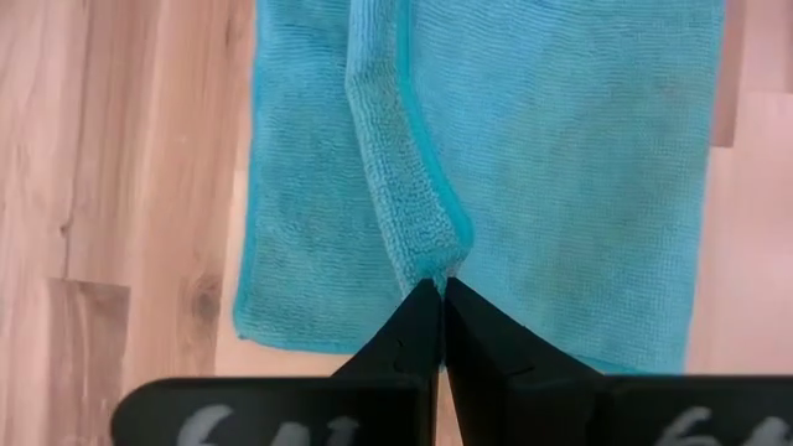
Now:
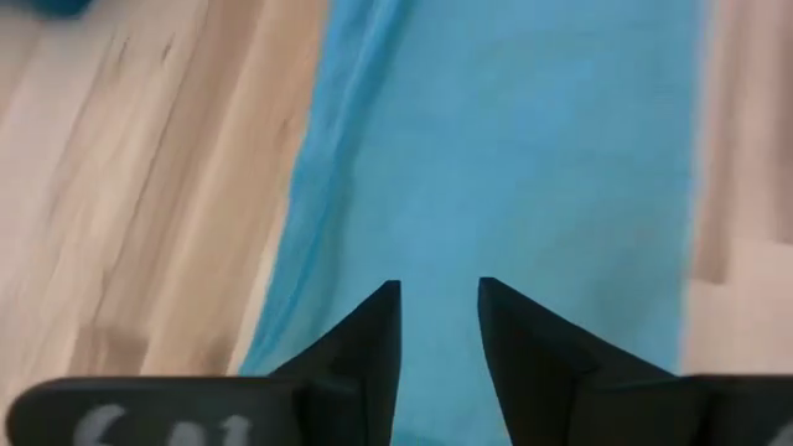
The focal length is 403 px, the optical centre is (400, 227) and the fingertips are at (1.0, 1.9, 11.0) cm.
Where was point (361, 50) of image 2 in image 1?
out of view
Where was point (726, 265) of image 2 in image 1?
[735, 126]
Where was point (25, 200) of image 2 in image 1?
out of view
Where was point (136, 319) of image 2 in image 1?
[110, 269]
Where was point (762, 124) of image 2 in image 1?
out of view
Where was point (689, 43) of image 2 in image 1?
out of view
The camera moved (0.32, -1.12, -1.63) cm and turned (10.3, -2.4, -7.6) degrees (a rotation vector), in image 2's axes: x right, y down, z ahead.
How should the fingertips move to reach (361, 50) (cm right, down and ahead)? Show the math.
Same point in image 1: out of view, so can't triangulate
Depth ≈ 22.2 cm
Right of the camera = (x − centre x) × depth / focal length = (361 − 400) × 22.2 / 403 = -2.1 cm
Down from the camera = (y − centre y) × depth / focal length = (50 − 227) × 22.2 / 403 = -9.8 cm
Offset = (right, down, depth) − fingertips = (-2.1, -9.8, 22.2) − (1.0, 1.9, 11.0) = (-3.1, -11.7, 11.2) cm
Would closing now pinch that exact spot? no
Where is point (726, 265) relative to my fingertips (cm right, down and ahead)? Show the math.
Same point in image 1: (735, 126)
Lens distortion: small
Corrected for the turn = (735, 126) rotated by (-10.3, 2.4, 7.6) degrees = (764, 245)
Disparity in x = 764 − 726 = 38 px
Pixels from centre = 764 − 400 = 364 px
Depth = (focal length × move right − pixels from centre × move ahead) / disparity = (403 × 0.32 − 364 × (-1.63)) / 38 = (128.96 − (-593.32)) / 38 = 722.28 / 38 = 19.0 cm
Right of the camera ≈ 15.6 cm
Down from the camera ≈ 1.9 cm
Offset = (right, down, depth) − fingertips = (15.6, 1.9, 19.0) − (1.0, 1.9, 11.0) = (14.6, 0.0, 8.0) cm
Would closing now pinch that exact spot? no
